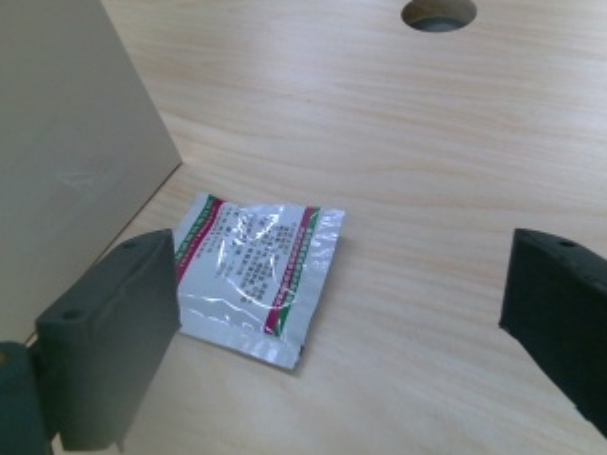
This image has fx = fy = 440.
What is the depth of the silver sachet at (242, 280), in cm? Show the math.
Real size ≈ 6.7 cm
Endpoints: (222, 346), (267, 204)
Apparent size = sqrt((267 - 222)^2 + (346 - 204)^2) = 149 px
Depth = focal length * real size / apparent size = 440 * 6.7 / 149 = 19.8 cm
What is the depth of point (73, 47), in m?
0.170
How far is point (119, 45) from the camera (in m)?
0.187
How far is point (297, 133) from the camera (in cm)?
24.5
